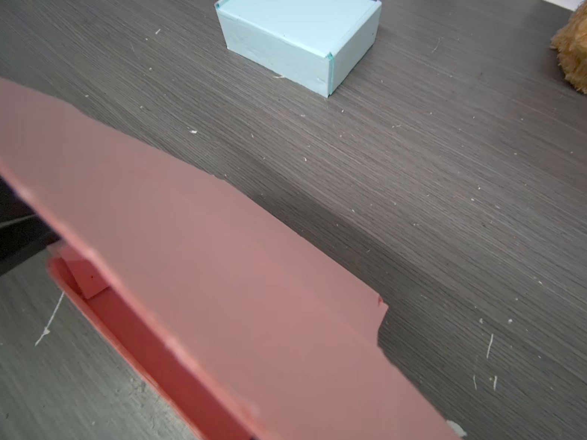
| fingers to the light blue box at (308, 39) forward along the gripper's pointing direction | 9 inches. |
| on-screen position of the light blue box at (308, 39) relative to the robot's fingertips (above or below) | Above. |
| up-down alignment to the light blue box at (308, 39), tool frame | 5 inches up. |
